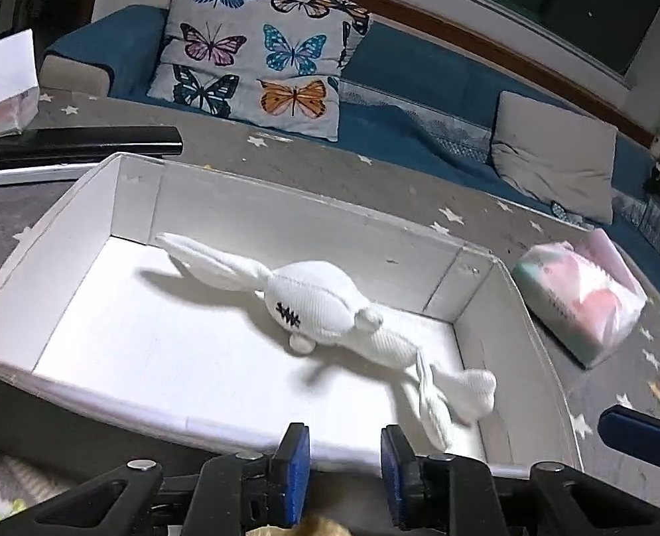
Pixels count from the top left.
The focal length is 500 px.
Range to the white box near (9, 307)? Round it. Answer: approx. 19 cm
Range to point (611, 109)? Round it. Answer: approx. 236 cm
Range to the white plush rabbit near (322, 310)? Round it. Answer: approx. 28 cm
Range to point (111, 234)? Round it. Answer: approx. 33 cm
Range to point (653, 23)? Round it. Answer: approx. 233 cm
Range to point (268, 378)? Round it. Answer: approx. 28 cm
